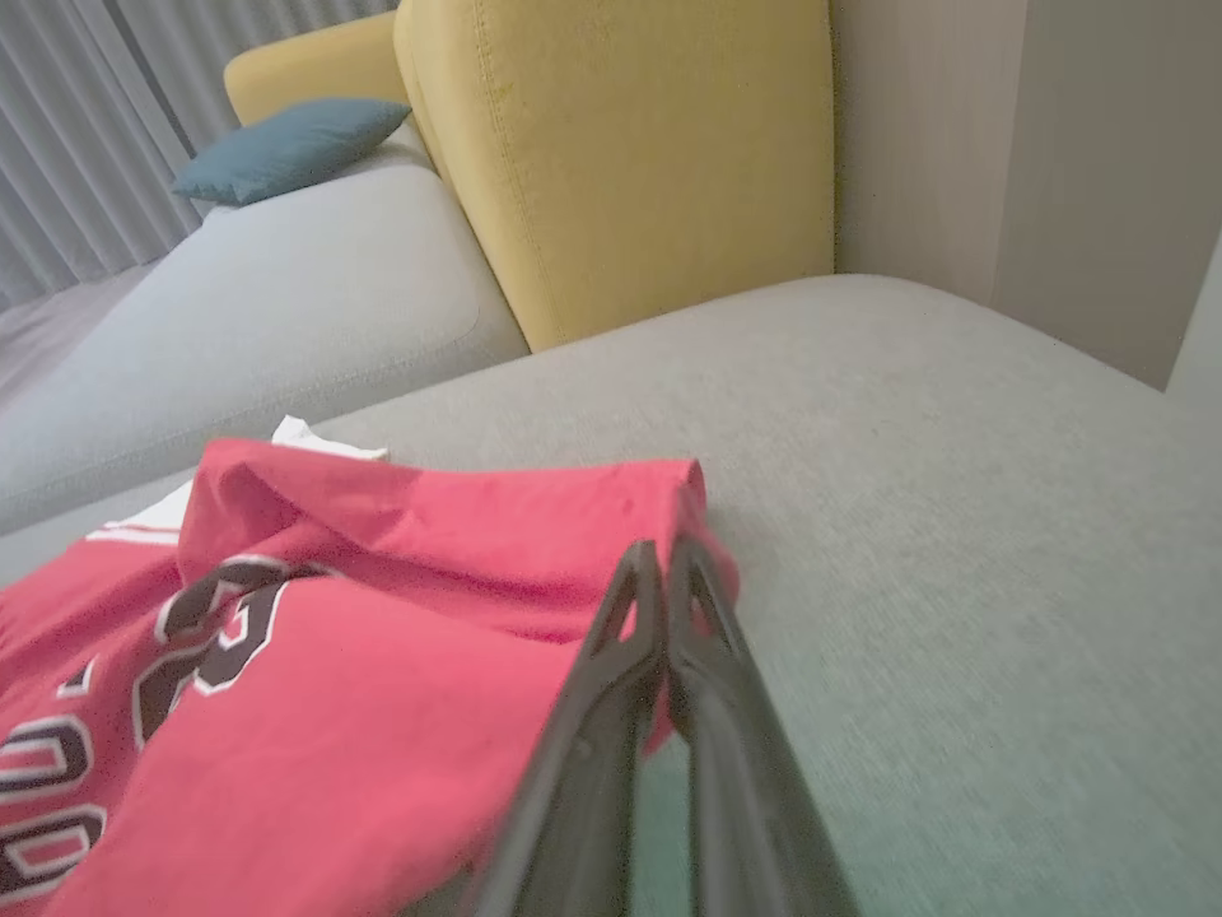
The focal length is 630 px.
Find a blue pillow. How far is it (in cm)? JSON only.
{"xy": [280, 154], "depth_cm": 136.7}
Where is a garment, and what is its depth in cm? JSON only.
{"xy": [213, 727], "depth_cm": 18.3}
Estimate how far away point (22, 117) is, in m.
2.581
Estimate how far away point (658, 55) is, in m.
0.458
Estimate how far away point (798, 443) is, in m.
0.299
